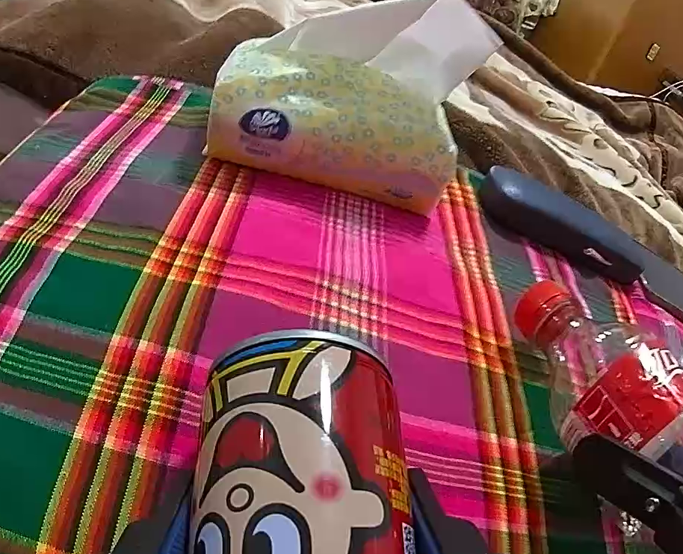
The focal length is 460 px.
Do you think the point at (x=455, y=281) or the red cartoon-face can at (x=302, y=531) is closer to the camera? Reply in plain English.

Going with the red cartoon-face can at (x=302, y=531).

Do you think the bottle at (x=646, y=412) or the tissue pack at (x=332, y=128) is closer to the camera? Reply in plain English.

Going with the bottle.

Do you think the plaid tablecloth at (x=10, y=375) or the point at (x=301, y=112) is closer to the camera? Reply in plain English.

Going with the plaid tablecloth at (x=10, y=375).

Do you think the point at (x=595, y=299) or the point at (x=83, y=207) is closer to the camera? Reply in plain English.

Going with the point at (x=83, y=207).

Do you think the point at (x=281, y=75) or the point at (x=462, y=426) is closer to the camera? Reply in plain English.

Going with the point at (x=462, y=426).

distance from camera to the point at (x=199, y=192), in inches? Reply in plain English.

That's 8.6 inches.

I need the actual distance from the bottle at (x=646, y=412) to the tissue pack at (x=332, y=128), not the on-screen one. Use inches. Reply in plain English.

They're about 7.5 inches apart.

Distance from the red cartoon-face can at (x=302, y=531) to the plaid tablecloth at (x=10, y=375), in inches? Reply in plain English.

About 4.4 inches, straight-line.

